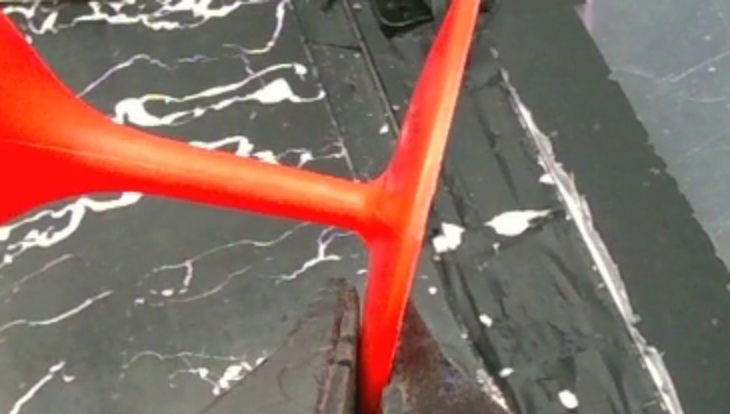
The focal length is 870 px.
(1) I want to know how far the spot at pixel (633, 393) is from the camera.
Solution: 0.378 metres
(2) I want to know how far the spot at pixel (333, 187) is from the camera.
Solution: 0.135 metres
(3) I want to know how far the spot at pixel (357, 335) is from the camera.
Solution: 0.122 metres
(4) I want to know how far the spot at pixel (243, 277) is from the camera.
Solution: 0.414 metres
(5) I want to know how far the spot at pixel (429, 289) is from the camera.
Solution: 0.413 metres
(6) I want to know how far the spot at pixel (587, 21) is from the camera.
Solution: 0.481 metres
